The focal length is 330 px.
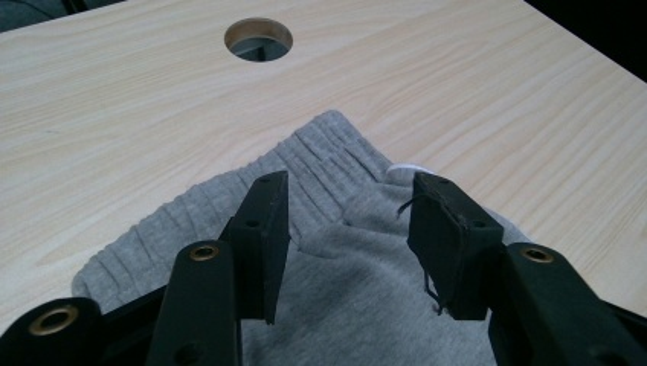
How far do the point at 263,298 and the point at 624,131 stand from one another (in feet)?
0.951

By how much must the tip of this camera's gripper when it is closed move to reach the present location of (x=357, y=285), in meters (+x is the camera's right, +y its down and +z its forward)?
(0.007, 0.042, 0.046)

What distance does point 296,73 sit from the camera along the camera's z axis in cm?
23.2

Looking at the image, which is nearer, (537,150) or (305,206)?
(305,206)

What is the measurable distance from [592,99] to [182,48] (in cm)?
30.9

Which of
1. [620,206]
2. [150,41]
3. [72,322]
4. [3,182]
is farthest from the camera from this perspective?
[150,41]

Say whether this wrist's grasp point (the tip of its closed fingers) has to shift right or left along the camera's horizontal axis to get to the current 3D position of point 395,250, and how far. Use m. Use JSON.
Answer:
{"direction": "right", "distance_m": 0.027}

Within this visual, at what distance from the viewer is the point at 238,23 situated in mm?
253

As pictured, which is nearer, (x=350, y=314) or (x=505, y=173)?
(x=350, y=314)

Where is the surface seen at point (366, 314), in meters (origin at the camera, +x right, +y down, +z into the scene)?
(0.020, 0.060, 0.149)

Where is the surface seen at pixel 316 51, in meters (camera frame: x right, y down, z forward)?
(-0.005, -0.098, 0.246)

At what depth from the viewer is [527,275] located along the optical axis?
0.205 feet

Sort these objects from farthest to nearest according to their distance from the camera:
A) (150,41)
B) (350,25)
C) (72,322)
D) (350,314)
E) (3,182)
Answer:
(350,25) → (150,41) → (3,182) → (350,314) → (72,322)

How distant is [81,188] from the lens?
17.3cm

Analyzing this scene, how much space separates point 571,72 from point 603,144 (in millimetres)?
72

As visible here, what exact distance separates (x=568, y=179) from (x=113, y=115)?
28.7 cm

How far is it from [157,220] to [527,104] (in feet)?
0.843

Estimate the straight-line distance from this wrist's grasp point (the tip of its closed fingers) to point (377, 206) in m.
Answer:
0.069

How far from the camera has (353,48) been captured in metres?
0.251

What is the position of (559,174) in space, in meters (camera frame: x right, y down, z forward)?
(0.152, -0.006, 0.212)

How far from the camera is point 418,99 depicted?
232mm

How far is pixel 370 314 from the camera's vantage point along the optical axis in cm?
15.0

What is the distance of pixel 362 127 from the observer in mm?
214

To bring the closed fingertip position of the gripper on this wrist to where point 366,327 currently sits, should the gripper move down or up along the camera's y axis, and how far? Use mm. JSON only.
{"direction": "down", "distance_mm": 56}

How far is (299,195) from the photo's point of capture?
18.3 centimetres

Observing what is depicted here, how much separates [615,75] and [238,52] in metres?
0.305
